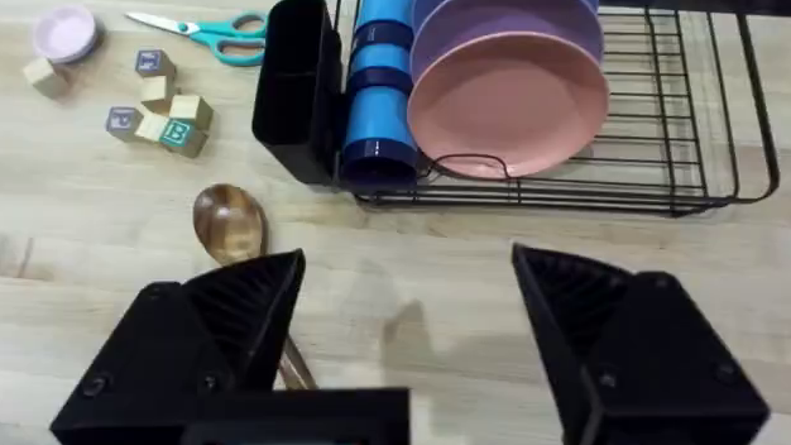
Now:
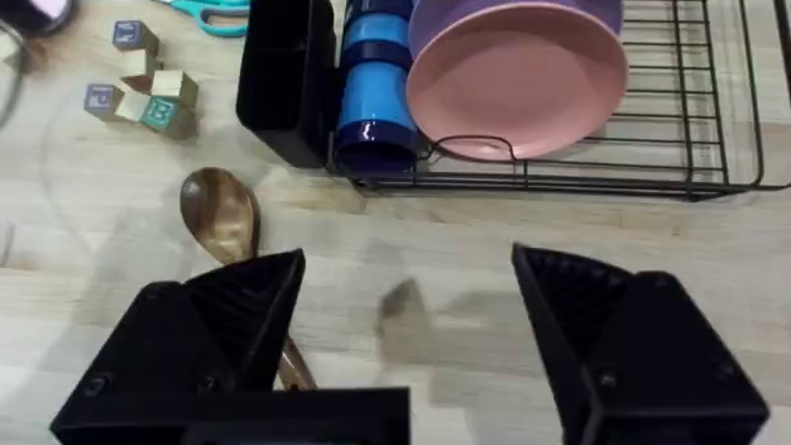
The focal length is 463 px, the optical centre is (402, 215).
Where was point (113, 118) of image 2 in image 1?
[132, 138]
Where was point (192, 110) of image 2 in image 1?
[207, 132]
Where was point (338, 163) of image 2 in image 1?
[343, 179]
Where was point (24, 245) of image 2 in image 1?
[41, 257]
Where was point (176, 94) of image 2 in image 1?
[192, 116]
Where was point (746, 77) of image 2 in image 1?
[720, 104]
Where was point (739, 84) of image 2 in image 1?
[715, 110]
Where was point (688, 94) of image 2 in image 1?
[668, 118]
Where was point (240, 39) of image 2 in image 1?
[253, 68]
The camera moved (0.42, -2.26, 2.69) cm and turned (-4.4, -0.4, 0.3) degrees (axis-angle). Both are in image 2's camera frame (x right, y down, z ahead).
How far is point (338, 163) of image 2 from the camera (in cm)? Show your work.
Same point in image 1: (343, 179)
Lens distortion: small
Without the rotation = (343, 179) rotated by (4.4, 0.4, -0.3) degrees = (345, 143)
Disparity in y = 143 - 163 = -20 px
Pixels from centre = 143 - 215 = -72 px
Depth = (focal length * move down - pixels from centre * move ahead) / disparity = (463 * (-2.26) - (-72) * 2.69) / (-20) = (-1046.38 - (-193.68)) / (-20) = -852.7 / (-20) = 42.6 cm
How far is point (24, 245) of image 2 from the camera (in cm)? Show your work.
Same point in image 1: (41, 257)
Lens distortion: small
Without the rotation = (41, 257) rotated by (4.4, 0.4, -0.3) degrees = (48, 223)
Disparity in x = 48 - 24 = 24 px
Pixels from centre = 48 - 402 = -354 px
Depth = (focal length * move right - pixels from centre * move ahead) / disparity = (463 * 0.42 - (-354) * 2.69) / 24 = (194.46 - (-952.26)) / 24 = 1146.72 / 24 = 47.8 cm
